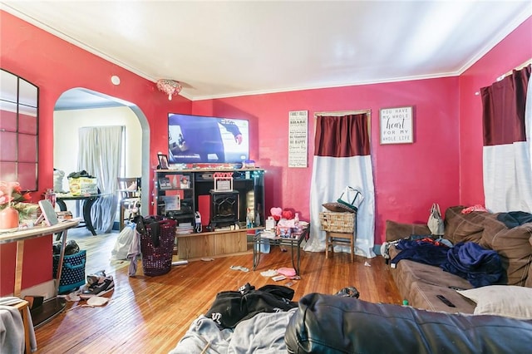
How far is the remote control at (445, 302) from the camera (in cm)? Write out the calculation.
Opposite edges: (437, 294), (454, 307)
Real size across the line of sight ≈ 13.8 cm
Size in the image = √((454 - 437)² + (307 - 294)²) = 21 px
Focal length ≈ 240 px
Depth = focal length × real size / size in the image = 240 × 13.8 / 21 = 157.7 cm
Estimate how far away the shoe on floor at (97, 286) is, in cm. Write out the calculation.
Opposite edges: (79, 296), (113, 278)
Real size across the line of sight ≈ 38.8 cm
Size in the image = √((113 - 79)² + (296 - 278)²) = 38 px
Depth = focal length × real size / size in the image = 240 × 38.8 / 38 = 245.1 cm
